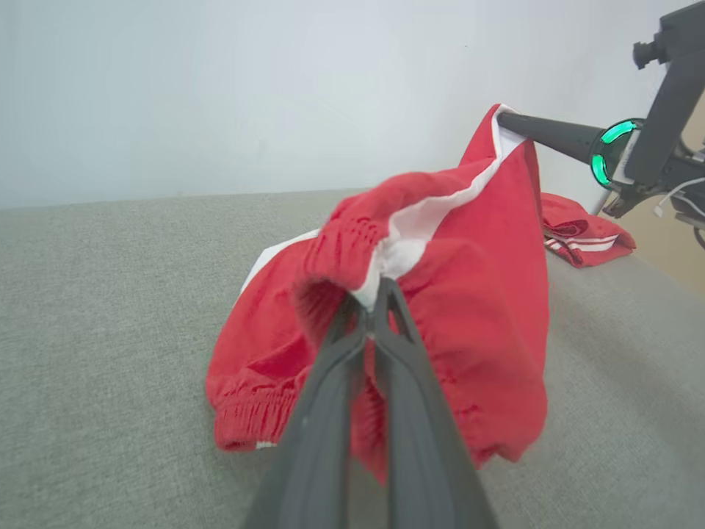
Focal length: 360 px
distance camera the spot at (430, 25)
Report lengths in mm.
about 593 mm

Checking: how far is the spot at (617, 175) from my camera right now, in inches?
about 9.5 in

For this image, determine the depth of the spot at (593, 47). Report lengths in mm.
about 816 mm

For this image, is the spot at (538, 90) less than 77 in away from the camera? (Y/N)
Y

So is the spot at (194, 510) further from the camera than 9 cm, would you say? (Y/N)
Y

